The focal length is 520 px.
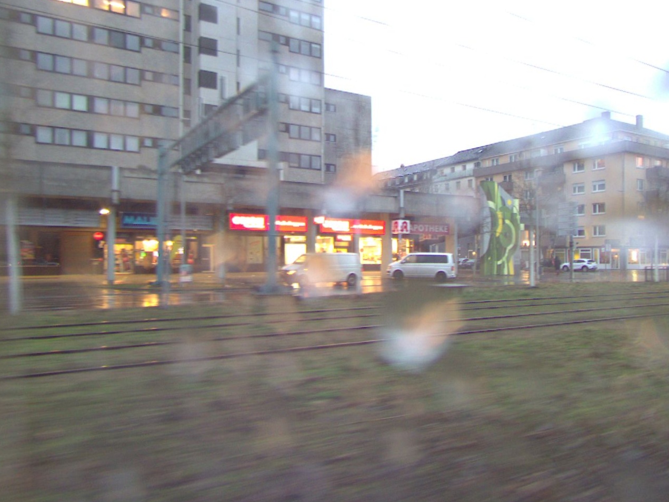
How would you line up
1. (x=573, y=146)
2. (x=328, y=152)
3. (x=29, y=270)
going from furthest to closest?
(x=573, y=146)
(x=328, y=152)
(x=29, y=270)

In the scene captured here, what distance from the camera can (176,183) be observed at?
107 ft

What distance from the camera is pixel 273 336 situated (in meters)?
8.44

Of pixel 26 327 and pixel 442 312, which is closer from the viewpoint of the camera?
pixel 26 327

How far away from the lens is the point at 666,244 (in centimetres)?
6972

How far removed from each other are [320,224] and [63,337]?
1255 inches

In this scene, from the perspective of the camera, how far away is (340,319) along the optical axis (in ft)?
34.6

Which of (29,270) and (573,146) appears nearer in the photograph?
(29,270)

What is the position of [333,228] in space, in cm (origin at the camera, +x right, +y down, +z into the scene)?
(-12, -166, 4032)

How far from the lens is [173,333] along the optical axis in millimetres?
8599

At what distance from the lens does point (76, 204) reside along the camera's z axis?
36070 millimetres

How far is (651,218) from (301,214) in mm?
22378

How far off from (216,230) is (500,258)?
1049 inches

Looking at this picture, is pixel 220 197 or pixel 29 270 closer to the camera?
pixel 220 197

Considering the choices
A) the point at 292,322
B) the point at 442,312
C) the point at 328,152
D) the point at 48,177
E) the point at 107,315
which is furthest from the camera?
the point at 328,152

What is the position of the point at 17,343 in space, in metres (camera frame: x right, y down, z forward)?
(-4.78, 1.33, 7.77)

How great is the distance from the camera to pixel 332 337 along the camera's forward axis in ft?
27.6

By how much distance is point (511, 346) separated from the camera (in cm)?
768

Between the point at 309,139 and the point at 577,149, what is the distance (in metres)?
37.9

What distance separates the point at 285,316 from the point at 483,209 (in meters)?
39.6

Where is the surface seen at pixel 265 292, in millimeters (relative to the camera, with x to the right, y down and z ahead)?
(-1986, 1132, 14806)

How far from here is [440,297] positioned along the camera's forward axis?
1589cm

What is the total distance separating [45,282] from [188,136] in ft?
37.1
